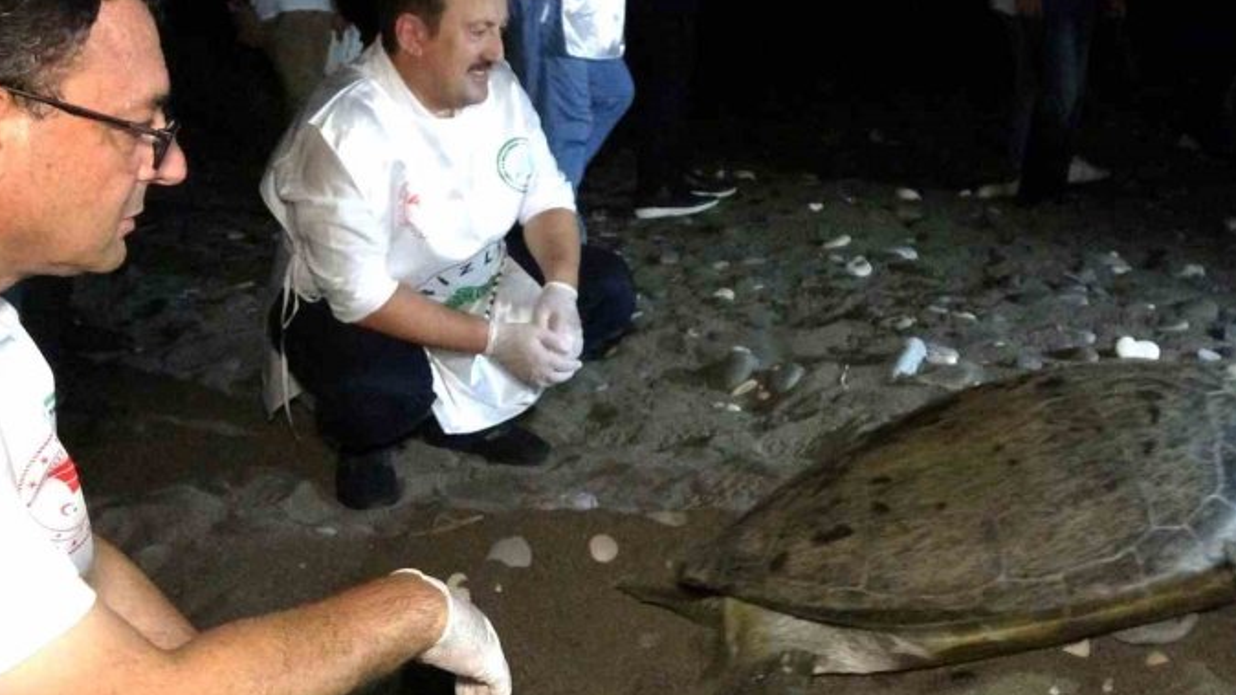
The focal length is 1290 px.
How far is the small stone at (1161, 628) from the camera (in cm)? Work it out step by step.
Edge pixels: (1112, 637), (1198, 617)
True size ≈ 13.8 cm
Apparent size = sqrt((1198 - 1112)^2 + (637 - 617)^2) = 88 px
Depth = focal length * true size / apparent size = 1290 * 13.8 / 88 = 202.3 cm
